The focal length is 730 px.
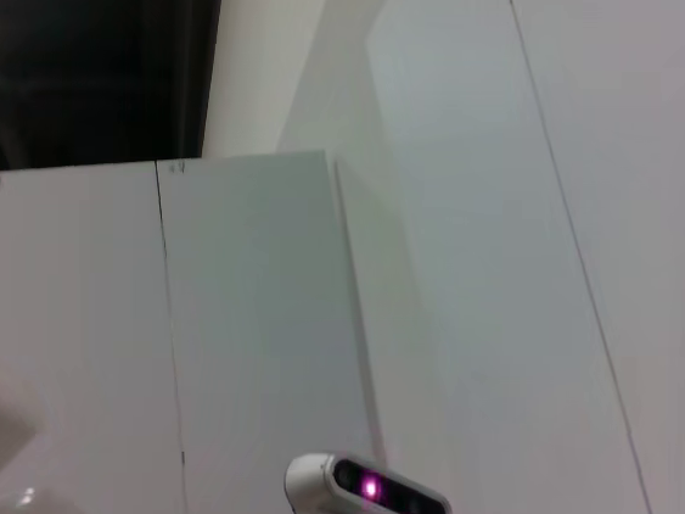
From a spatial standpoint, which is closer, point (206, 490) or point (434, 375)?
point (434, 375)

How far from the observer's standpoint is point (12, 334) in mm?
1433

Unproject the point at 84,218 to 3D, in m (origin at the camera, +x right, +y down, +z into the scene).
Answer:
(-0.523, -0.078, 1.512)

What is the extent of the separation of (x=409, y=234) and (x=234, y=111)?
1.650m

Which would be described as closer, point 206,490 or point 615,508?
point 615,508

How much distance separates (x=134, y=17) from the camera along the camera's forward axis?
346.4 centimetres

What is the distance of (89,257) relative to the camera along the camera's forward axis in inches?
58.75

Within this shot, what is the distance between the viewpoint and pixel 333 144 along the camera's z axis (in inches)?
62.09

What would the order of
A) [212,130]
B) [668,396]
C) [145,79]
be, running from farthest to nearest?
[145,79] → [212,130] → [668,396]

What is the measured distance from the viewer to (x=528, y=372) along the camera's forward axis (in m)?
0.847

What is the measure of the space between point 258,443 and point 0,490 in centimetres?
46.7

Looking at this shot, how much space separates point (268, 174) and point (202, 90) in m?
1.713

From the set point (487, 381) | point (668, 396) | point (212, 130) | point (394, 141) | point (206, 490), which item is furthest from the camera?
point (212, 130)

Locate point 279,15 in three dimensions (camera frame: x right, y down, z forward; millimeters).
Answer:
(-161, -616, 1893)

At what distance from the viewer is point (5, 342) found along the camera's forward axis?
1427 millimetres

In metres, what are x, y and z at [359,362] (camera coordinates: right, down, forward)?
(0.035, 0.216, 1.509)

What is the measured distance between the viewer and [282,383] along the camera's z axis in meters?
1.477

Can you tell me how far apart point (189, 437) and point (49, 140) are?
3.086 metres

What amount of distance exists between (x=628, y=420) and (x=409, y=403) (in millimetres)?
622

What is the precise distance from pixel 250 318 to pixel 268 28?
0.914 meters

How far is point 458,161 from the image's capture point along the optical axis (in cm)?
95.9

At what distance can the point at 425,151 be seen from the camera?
104.5 cm

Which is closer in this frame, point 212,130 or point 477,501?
point 477,501
